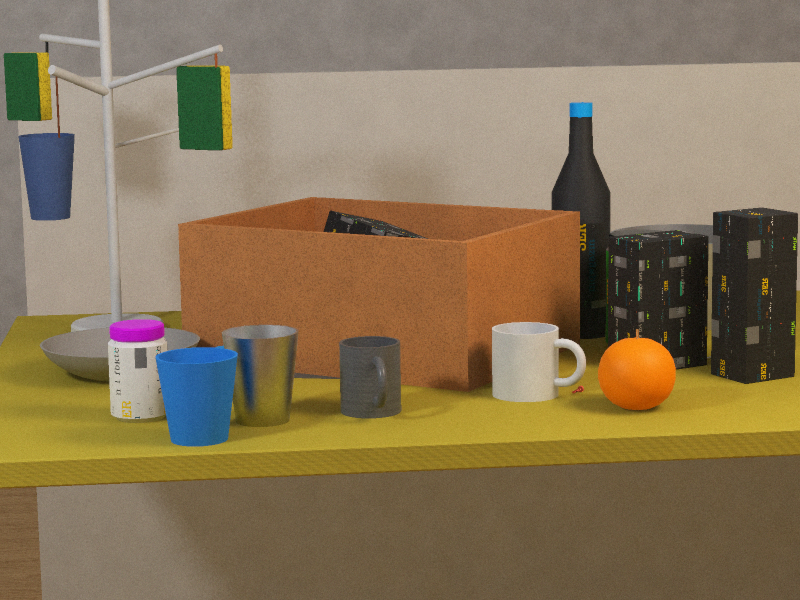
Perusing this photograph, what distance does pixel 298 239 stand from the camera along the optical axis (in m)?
2.19

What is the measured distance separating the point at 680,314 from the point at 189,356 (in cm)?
61.3

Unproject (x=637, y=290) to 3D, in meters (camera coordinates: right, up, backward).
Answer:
(0.277, 0.011, -2.169)

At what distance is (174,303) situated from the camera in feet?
9.53

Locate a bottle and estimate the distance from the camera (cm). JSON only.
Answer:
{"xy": [593, 209], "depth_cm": 237.6}

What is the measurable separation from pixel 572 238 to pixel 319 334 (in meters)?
0.35

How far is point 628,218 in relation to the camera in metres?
2.95

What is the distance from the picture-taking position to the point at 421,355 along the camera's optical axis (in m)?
2.13

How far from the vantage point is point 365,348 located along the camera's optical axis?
1980mm

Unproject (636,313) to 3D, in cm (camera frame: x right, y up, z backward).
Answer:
(27.6, -1.6, -217.5)

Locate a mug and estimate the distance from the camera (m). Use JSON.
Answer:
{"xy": [530, 362], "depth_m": 2.049}

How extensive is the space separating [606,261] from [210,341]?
0.50 metres

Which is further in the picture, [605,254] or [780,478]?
[780,478]

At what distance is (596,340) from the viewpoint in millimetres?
2393

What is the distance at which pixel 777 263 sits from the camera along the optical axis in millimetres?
2124

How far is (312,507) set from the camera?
2.98 metres

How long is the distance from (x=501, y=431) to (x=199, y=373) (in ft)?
1.04

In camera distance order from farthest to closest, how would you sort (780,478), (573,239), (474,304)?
1. (780,478)
2. (573,239)
3. (474,304)

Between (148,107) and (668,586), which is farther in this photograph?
(668,586)
